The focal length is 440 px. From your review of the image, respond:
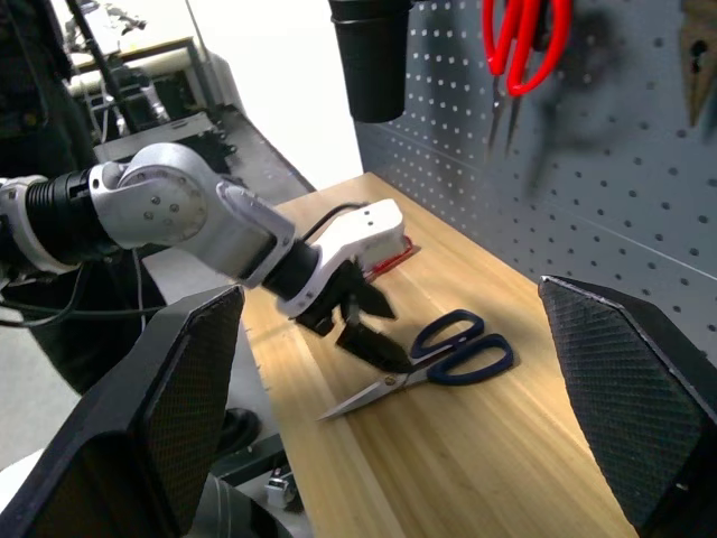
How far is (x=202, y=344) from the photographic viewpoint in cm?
7.7

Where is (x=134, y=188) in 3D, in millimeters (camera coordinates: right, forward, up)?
(-132, 269, 48)

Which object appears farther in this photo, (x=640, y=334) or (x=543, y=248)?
(x=543, y=248)

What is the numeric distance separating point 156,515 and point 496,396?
341 mm

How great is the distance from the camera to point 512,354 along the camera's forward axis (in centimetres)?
38.6

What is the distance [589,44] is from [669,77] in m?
0.057

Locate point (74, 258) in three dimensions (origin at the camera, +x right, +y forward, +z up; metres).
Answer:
(-0.186, 0.295, 0.006)

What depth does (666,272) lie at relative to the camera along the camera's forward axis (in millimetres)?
308

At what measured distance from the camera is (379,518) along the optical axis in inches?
12.05

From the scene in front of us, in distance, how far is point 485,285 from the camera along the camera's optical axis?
0.479m

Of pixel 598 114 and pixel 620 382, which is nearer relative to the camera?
pixel 620 382

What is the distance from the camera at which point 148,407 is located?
2.39 inches

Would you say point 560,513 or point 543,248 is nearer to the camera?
point 560,513

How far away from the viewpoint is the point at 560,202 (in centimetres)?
37.7

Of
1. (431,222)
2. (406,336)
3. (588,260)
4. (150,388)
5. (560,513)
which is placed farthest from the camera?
(431,222)

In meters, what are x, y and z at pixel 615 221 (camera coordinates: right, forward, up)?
(0.199, 0.330, 0.035)

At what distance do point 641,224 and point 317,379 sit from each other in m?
0.297

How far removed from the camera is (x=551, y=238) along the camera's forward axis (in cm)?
41.1

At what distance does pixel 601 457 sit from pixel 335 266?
10.39 inches

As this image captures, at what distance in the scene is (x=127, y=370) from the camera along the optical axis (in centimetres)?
6.6

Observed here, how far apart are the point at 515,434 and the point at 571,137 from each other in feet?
0.752

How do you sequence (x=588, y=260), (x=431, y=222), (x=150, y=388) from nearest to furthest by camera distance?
1. (x=150, y=388)
2. (x=588, y=260)
3. (x=431, y=222)

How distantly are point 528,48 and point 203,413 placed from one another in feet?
1.082
